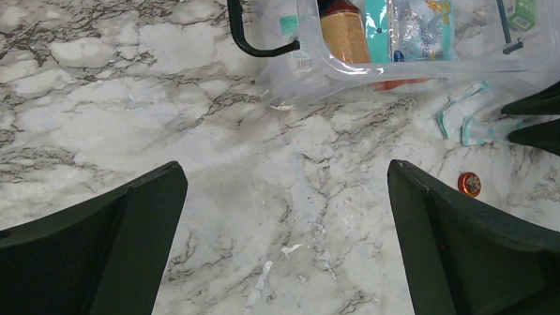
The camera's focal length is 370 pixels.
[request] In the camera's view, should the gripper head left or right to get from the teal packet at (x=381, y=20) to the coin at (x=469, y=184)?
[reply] right
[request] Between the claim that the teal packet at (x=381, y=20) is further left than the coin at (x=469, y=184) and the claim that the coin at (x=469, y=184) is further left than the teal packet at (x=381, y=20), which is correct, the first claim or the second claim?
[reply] the first claim
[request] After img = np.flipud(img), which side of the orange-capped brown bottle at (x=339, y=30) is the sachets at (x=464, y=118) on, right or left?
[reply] right
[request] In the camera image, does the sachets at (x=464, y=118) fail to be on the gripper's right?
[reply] no
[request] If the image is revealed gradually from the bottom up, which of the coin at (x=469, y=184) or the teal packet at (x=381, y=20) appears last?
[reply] the teal packet
